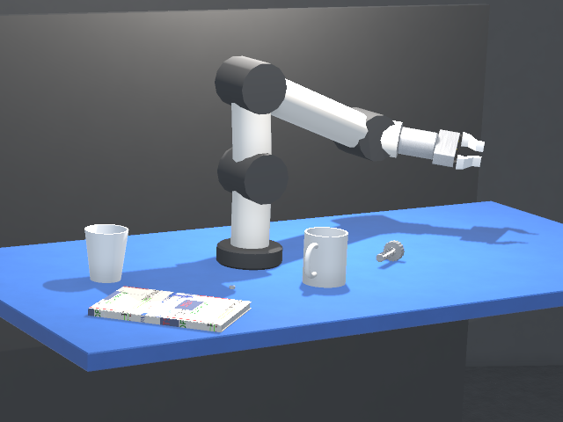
Give the 3D distance separating the bolt located at (391, 251) and the cup located at (106, 251). [feet]

The Euclidean distance from the bolt located at (391, 251) to the cup located at (106, 251) measures 1.9 feet.

What's the range from the camera to the mug located at (325, 257)? [feet]

The mug located at (325, 257) has a depth from the camera of 10.5 feet.

Please estimate how far the mug located at (325, 257) lies from point (0, 58). [feet]

The distance of the mug located at (325, 257) from point (0, 58) is about 2.4 feet.

How far from the camera would you say the book located at (171, 309) is? [feet]

The z-distance from the camera to the book located at (171, 309) is 9.8 feet.

